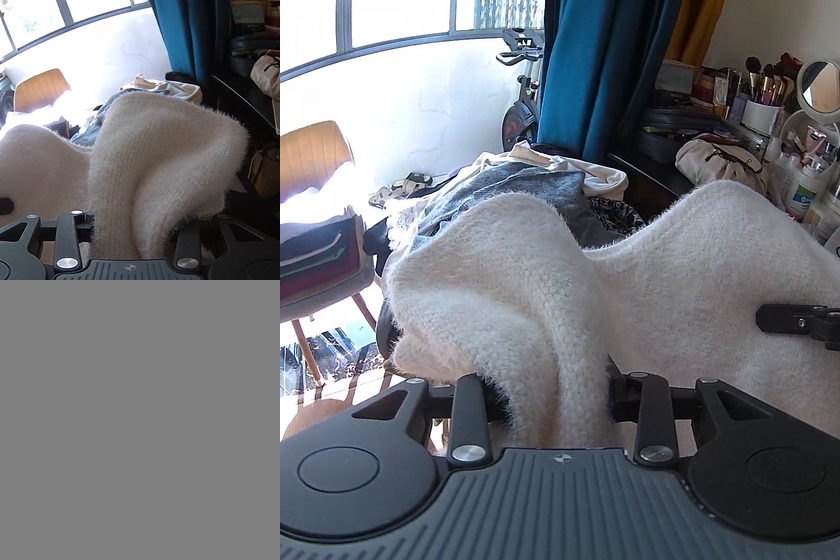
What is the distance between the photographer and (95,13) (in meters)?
1.94

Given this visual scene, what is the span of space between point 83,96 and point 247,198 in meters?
2.21

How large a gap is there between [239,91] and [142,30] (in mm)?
1771

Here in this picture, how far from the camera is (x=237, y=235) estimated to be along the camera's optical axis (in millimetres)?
75

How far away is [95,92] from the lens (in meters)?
2.35

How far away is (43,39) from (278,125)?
2.42m

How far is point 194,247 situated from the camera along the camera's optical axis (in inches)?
2.50

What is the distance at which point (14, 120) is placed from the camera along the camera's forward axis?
1078 mm

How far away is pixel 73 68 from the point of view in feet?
7.13

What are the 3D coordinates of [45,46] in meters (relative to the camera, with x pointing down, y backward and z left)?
(-1.095, -1.997, 1.065)

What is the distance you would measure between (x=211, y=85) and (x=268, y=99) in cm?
30.1

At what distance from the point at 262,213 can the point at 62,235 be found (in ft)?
1.81

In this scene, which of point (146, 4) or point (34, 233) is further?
point (146, 4)

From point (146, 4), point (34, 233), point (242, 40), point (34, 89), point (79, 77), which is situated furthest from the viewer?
point (79, 77)

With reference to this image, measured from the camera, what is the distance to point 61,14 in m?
1.88

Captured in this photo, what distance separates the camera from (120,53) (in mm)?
2128

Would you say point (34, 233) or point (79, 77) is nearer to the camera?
point (34, 233)

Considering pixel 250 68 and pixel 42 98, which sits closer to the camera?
pixel 250 68

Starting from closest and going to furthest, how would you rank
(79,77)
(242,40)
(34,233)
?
(34,233) → (242,40) → (79,77)

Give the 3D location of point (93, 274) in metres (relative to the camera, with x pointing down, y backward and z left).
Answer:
(0.039, -0.048, 0.013)

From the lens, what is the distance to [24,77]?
2.15m

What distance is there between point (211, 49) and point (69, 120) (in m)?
0.74

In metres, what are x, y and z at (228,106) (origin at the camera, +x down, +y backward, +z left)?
(-0.146, -0.806, -0.376)
